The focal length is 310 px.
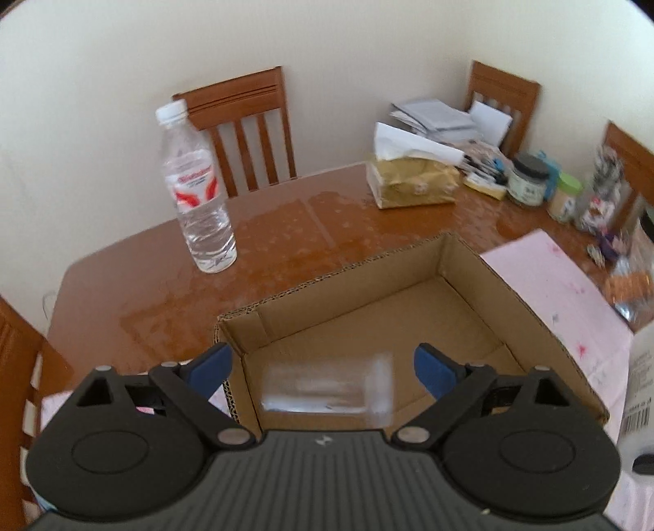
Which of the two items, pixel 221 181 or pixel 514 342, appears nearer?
pixel 514 342

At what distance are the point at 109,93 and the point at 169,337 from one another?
94.4 centimetres

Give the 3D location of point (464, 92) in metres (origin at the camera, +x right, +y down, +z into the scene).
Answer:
(0.703, -0.920, 1.211)

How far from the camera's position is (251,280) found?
37.4 centimetres

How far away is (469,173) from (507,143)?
80.0cm

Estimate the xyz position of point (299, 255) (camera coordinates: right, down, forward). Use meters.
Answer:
(-0.032, -0.025, 0.397)

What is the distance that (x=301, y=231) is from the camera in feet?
1.41

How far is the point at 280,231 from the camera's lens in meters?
0.43

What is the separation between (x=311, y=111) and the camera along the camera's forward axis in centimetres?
105.6

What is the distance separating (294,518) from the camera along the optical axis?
3.7cm

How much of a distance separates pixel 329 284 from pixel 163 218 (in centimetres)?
107.4

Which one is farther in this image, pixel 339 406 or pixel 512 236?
pixel 512 236

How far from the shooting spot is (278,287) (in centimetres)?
36.3

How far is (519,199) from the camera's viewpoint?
434 millimetres

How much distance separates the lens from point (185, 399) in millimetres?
72

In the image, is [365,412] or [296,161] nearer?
[365,412]

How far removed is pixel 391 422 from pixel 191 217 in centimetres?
29.7

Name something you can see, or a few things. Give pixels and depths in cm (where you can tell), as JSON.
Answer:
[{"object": "clear plastic jar", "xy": [327, 388]}, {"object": "open cardboard box", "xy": [544, 327], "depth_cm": 20.4}, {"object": "tissue pack", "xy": [413, 180], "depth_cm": 41.9}, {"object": "water bottle", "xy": [198, 192]}]
